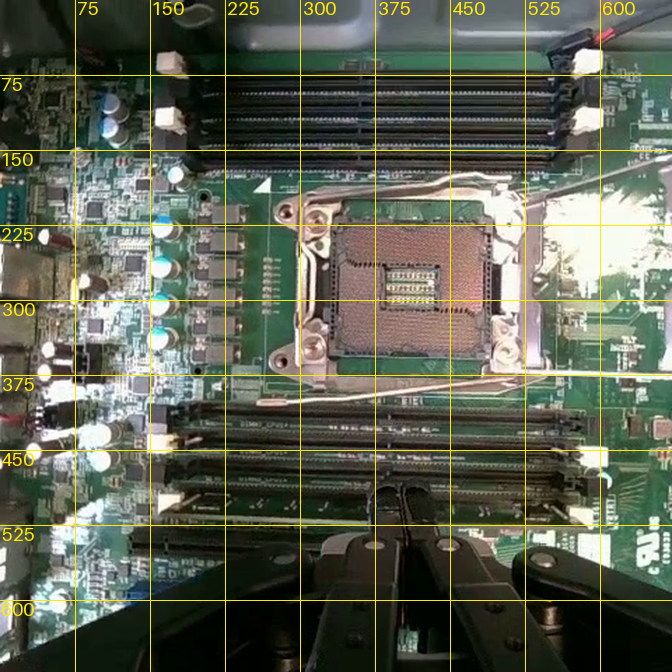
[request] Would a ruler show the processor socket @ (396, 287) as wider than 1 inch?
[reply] Yes
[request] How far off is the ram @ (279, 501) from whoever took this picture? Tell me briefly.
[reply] The distance from the camera to the ram @ (279, 501) is 7.8 inches.
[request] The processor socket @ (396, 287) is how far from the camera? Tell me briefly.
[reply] Measured from the camera, the processor socket @ (396, 287) is 8.0 inches away.
